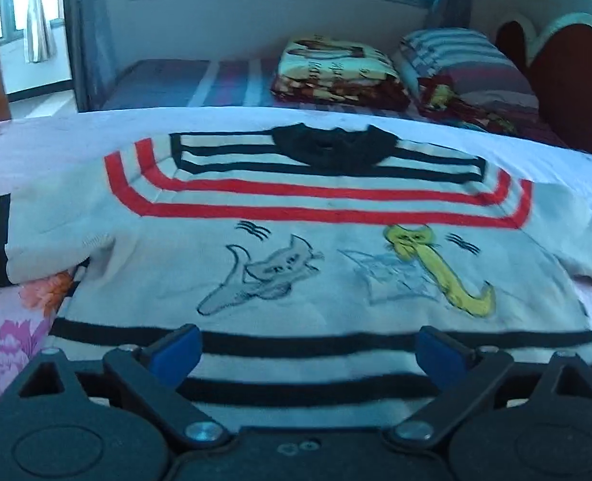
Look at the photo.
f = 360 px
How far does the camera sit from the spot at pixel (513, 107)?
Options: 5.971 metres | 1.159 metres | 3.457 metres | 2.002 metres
1.159 metres
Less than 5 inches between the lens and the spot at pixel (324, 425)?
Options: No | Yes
No
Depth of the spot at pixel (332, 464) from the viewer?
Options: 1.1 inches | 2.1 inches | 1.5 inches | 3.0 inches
2.1 inches
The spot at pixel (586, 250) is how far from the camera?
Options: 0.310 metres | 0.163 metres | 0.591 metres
0.310 metres
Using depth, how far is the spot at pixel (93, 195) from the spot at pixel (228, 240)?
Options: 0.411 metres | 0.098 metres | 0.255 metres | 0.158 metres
0.158 metres
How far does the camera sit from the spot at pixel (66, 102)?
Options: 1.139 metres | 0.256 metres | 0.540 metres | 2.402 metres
2.402 metres
